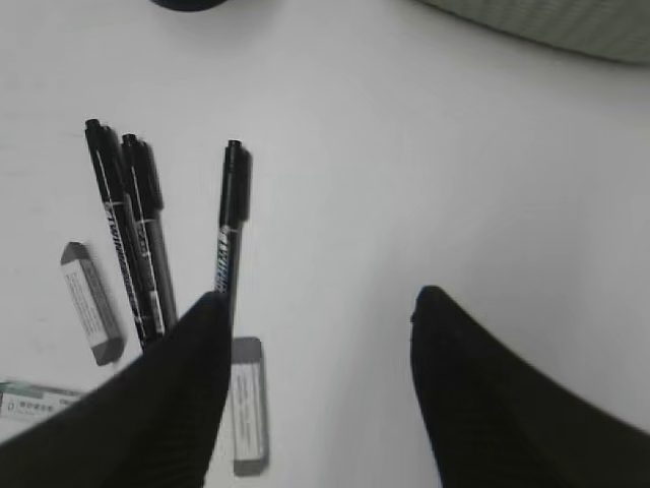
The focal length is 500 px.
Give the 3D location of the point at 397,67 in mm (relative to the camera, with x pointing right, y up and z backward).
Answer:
(39, 87, -277)

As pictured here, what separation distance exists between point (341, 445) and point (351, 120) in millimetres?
169

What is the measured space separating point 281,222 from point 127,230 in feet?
0.262

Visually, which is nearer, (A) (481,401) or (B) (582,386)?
(A) (481,401)

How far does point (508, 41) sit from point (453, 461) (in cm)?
24.9

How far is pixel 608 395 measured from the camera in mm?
251

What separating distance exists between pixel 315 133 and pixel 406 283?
0.309 ft

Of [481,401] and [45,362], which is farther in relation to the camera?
[45,362]

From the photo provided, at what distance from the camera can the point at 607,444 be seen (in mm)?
63

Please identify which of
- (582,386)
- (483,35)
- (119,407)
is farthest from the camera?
(483,35)

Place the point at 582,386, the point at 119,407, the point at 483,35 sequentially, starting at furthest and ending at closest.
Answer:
the point at 483,35 → the point at 582,386 → the point at 119,407

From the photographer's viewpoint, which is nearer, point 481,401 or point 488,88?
point 481,401

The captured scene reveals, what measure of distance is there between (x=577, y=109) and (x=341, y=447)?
21.7cm

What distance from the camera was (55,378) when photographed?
0.256 meters

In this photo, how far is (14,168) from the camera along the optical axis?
10.64 inches

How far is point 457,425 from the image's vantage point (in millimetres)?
91

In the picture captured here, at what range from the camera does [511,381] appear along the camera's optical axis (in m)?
0.080

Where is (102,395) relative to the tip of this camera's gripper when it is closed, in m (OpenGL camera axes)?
(-0.033, 0.000, 0.046)

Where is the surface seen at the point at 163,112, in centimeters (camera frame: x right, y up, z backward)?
(-9.0, 6.2, -27.4)

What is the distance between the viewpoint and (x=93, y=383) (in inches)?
10.05

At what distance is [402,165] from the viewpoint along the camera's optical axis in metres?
0.269

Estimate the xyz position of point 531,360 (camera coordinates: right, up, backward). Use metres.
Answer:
(0.103, -0.068, -0.254)

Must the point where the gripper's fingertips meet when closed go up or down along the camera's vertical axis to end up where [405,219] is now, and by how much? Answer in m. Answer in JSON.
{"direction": "up", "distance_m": 0.029}

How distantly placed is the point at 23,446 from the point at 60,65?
10.60 inches

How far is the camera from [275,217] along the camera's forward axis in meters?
0.265

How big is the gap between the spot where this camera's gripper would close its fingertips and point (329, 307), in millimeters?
138

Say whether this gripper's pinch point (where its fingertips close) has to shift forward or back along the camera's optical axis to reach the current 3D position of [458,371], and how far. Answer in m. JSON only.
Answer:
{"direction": "back", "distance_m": 0.032}
